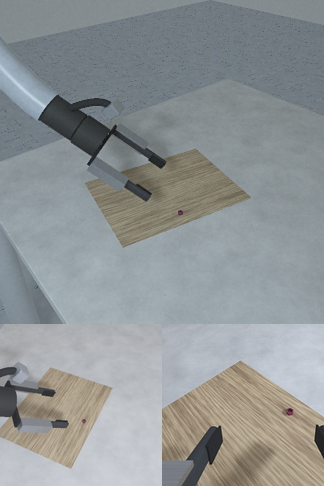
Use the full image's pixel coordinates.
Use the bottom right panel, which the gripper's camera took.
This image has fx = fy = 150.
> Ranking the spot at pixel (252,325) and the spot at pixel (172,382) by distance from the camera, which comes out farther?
the spot at pixel (252,325)
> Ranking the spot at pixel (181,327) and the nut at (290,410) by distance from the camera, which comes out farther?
the spot at pixel (181,327)
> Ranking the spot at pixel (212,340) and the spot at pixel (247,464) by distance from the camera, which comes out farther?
the spot at pixel (212,340)
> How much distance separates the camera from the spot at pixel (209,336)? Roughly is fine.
38 centimetres
